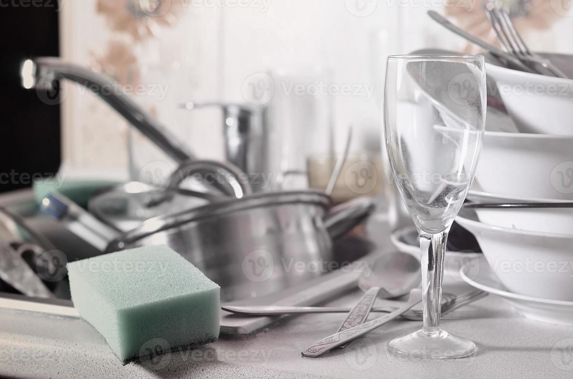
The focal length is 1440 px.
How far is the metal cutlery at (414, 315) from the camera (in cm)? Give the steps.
Edge pixels: (222, 310), (487, 293)
Real size across the line of sight: about 18.1 cm
Size in pixels = sqrt((487 - 222)^2 + (310 - 293)^2) = 266 px
Distance = focal length * real size / size in pixels = 1440 * 18.1 / 266 = 98.0 cm
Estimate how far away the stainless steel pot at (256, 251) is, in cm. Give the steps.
Edge pixels: (106, 249), (374, 206)
Real size across the line of sight: about 20.6 cm
Size in pixels = sqrt((374 - 106)^2 + (249 - 206)^2) = 271 px
Distance = focal length * real size / size in pixels = 1440 * 20.6 / 271 = 109.5 cm
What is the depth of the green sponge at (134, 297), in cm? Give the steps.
Edge pixels: (79, 315), (216, 283)
Real size across the line of sight: about 9.0 cm
Size in pixels = sqrt((216 - 79)^2 + (315 - 283)^2) = 141 px
Distance = focal length * real size / size in pixels = 1440 * 9.0 / 141 = 91.9 cm
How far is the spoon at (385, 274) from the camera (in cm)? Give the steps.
Edge pixels: (359, 277), (420, 276)
Real size across the line of sight: about 4.6 cm
Size in pixels = sqrt((420 - 359)^2 + (277 - 276)^2) = 61 px
Distance = focal length * real size / size in pixels = 1440 * 4.6 / 61 = 108.6 cm
